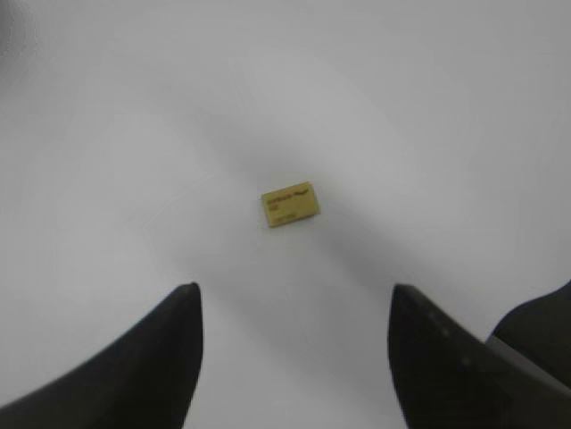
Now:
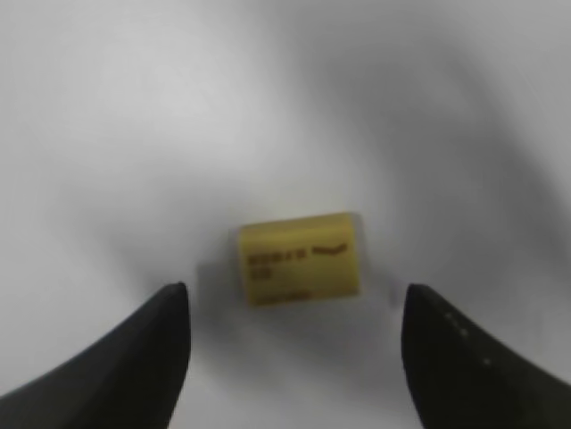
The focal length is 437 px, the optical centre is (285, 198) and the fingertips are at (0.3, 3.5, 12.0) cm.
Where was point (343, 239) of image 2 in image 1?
[305, 187]
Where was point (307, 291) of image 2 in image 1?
[295, 213]
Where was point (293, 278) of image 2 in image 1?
[287, 207]
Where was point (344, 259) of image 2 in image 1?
[308, 196]
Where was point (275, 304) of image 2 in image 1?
[281, 225]
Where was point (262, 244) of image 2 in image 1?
[272, 195]
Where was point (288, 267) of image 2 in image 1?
[285, 202]
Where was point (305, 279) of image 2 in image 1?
[293, 207]
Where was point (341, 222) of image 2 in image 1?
[303, 184]
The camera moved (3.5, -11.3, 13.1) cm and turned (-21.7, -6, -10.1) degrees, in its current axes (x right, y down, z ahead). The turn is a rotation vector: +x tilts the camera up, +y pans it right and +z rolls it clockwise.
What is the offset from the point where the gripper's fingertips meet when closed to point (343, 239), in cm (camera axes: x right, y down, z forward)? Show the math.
Same point in image 1: (305, 187)
Lens distortion: small
Without the rotation = (305, 187) rotated by (21.7, 6, 10.1) degrees = (373, 19)
Shift in y = 19 - 239 = -220 px
Pixels from centre = 19 - 198 = -179 px
Depth = (focal length * move down - pixels from centre * move ahead) / shift = (437 * (-11.3) - (-179) * 13.1) / (-220) = (-4938.1 - (-2344.9)) / (-220) = -2593.2 / (-220) = 11.8 cm
Right of the camera = (x - centre x) * depth / focal length = (343 - 285) * 11.8 / 437 = 1.6 cm
Down from the camera = (y - centre y) * depth / focal length = (239 - 198) * 11.8 / 437 = 1.1 cm
From the fingertips = (right, down, depth) - fingertips = (1.6, 1.1, 11.8) - (0.3, 3.5, 12.0) = (1.3, -2.4, -0.2) cm
Between the fingers? no
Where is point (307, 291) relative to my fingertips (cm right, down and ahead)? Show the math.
Same point in image 1: (295, 213)
Lens distortion: small
Without the rotation = (295, 213) rotated by (21.7, 6, 10.1) degrees = (356, 47)
Shift in y = 47 - 291 = -244 px
Pixels from centre = 47 - 198 = -151 px
Depth = (focal length * move down - pixels from centre * move ahead) / shift = (437 * (-11.3) - (-151) * 13.1) / (-244) = (-4938.1 - (-1978.1)) / (-244) = -2960 / (-244) = 12.1 cm
Right of the camera = (x - centre x) * depth / focal length = (307 - 285) * 12.1 / 437 = 0.6 cm
Down from the camera = (y - centre y) * depth / focal length = (291 - 198) * 12.1 / 437 = 2.6 cm
From the fingertips = (right, down, depth) - fingertips = (0.6, 2.6, 12.1) - (0.3, 3.5, 12.0) = (0.3, -0.9, 0.1) cm
Between the fingers? yes
